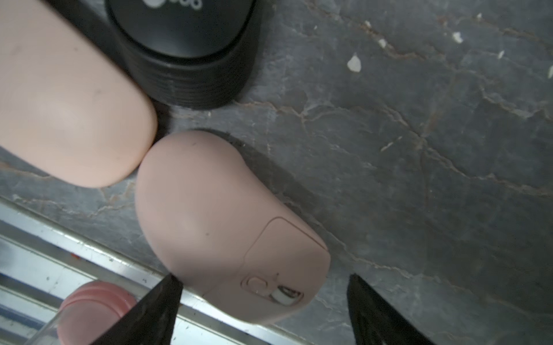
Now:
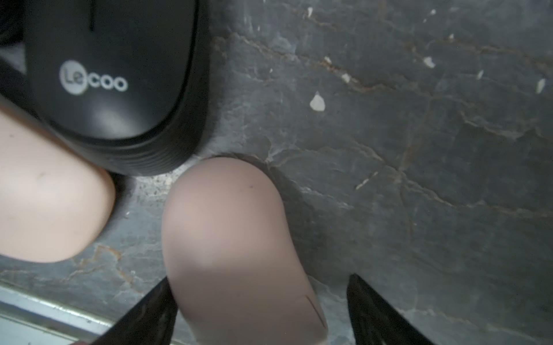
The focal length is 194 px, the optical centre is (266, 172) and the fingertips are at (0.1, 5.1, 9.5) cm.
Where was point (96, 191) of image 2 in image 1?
[143, 118]
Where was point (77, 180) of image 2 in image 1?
[127, 103]
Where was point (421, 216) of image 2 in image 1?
[437, 183]
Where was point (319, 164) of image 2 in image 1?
[349, 122]
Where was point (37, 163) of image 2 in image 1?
[96, 80]
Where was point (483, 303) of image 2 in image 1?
[484, 274]
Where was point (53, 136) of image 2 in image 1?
[111, 57]
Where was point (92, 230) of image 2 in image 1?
[131, 160]
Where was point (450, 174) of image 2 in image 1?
[466, 146]
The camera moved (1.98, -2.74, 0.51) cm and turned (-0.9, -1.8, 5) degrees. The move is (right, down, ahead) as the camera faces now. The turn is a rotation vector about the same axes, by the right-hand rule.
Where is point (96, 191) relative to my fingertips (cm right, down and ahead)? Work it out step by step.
Same point in image 1: (143, 118)
Lens distortion: small
With the camera's turn undone = (143, 118) rotated by (0.9, 1.8, -5) degrees = (147, 126)
Parallax in y = 126 − 191 = -65 px
Pixels from centre = 126 − 172 = -46 px
Depth = (focal length × move down − pixels from centre × move ahead) ÷ parallax = (194 × (-2.74) − (-46) × 0.51) ÷ (-65) = (-531.56 − (-23.46)) ÷ (-65) = -508.1 ÷ (-65) = 7.8 cm
Right of the camera = (x − centre x) × depth ÷ focal length = (96 − 266) × 7.8 ÷ 194 = -6.8 cm
Down from the camera = (y − centre y) × depth ÷ focal length = (191 − 172) × 7.8 ÷ 194 = 0.8 cm
Offset = (right, down, depth) − fingertips = (-6.8, 0.8, 7.8) − (0.1, 5.1, 9.5) = (-6.9, -4.3, -1.7) cm
Would closing now pinch that exact spot? no
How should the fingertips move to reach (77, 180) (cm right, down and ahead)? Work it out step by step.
Same point in image 1: (127, 103)
Lens distortion: small
With the camera's turn undone = (127, 103) rotated by (0.9, 1.8, -5) degrees = (130, 113)
Parallax in y = 113 − 180 = -67 px
Pixels from centre = 113 − 172 = -59 px
Depth = (focal length × move down − pixels from centre × move ahead) ÷ parallax = (194 × (-2.74) − (-59) × 0.51) ÷ (-67) = (-531.56 − (-30.09)) ÷ (-67) = -501.47 ÷ (-67) = 7.5 cm
Right of the camera = (x − centre x) × depth ÷ focal length = (77 − 266) × 7.5 ÷ 194 = -7.3 cm
Down from the camera = (y − centre y) × depth ÷ focal length = (180 − 172) × 7.5 ÷ 194 = 0.3 cm
Offset = (right, down, depth) − fingertips = (-7.3, 0.3, 7.5) − (0.1, 5.1, 9.5) = (-7.4, -4.8, -2.0) cm
Would closing now pinch that exact spot? no
